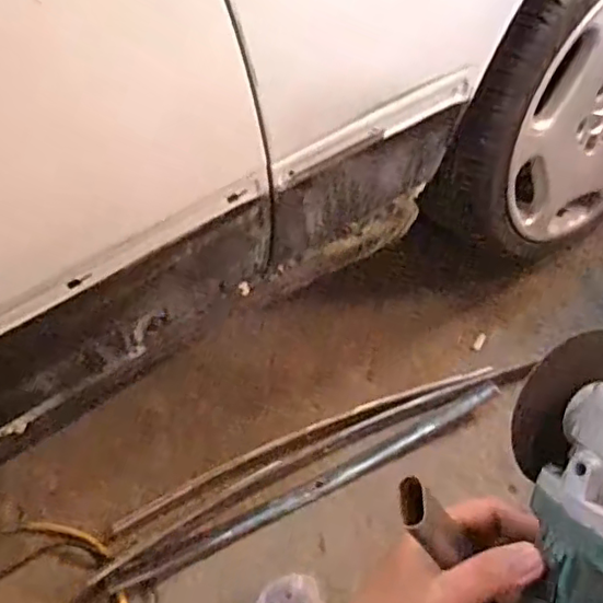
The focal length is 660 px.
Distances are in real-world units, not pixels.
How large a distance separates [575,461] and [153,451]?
97.7 cm

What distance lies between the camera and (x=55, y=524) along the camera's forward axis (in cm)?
108.5

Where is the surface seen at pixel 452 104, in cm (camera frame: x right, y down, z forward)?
(21.0, -27.3, 89.7)

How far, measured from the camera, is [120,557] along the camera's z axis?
3.373 ft

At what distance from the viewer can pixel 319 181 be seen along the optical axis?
0.85m

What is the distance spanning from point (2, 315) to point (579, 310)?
1.02 metres

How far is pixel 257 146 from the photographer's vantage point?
0.76 metres

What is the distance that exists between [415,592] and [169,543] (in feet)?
2.56

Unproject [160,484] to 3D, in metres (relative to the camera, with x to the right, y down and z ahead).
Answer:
(-0.245, 0.322, 1.182)

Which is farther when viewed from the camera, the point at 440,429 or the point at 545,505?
the point at 440,429

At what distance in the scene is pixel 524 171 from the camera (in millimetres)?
1072

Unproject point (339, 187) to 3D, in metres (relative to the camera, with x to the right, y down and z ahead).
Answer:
(0.053, -0.153, 0.886)

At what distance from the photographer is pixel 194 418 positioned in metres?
1.22

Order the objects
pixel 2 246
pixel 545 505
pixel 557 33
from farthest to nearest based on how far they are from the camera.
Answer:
pixel 557 33 → pixel 2 246 → pixel 545 505

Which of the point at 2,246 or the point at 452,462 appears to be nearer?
the point at 2,246

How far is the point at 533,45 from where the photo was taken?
0.91 metres

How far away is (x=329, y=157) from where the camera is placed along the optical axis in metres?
0.84

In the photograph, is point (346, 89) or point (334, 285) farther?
point (334, 285)

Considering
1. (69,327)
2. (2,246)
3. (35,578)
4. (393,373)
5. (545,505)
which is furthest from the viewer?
(393,373)

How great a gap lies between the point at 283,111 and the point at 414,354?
1.987 ft

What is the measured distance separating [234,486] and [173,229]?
498mm

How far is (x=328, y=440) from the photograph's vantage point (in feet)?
3.65

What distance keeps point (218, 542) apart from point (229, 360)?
0.34 metres
